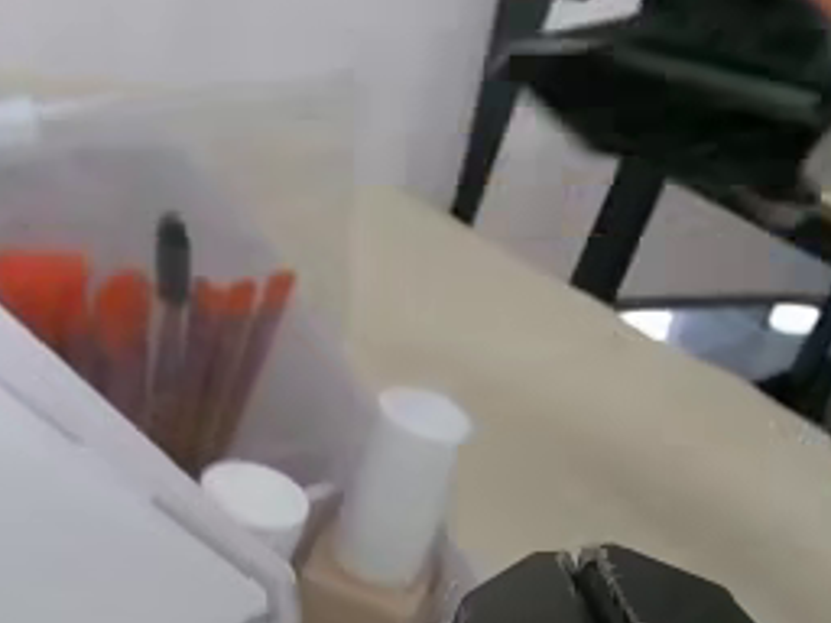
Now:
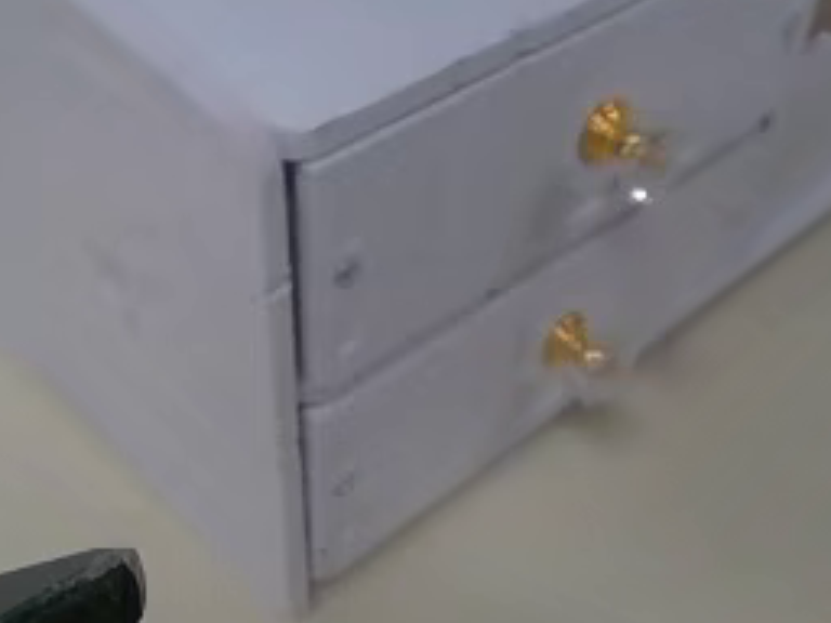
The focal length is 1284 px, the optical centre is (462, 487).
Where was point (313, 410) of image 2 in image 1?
out of view
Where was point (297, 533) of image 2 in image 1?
out of view
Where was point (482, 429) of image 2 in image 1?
out of view
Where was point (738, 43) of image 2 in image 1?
out of view
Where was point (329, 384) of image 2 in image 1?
out of view
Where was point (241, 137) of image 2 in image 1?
out of view
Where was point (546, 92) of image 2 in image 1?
out of view
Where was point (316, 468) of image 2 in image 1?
out of view
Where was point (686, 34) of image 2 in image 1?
out of view
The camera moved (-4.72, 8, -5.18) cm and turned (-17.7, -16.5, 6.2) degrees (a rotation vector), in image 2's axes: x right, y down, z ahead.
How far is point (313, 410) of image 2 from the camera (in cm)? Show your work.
Same point in image 1: out of view, so can't triangulate
Depth by eye ≈ 23.8 cm
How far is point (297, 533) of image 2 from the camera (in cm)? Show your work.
Same point in image 1: out of view, so can't triangulate
Depth by eye ≈ 25.9 cm
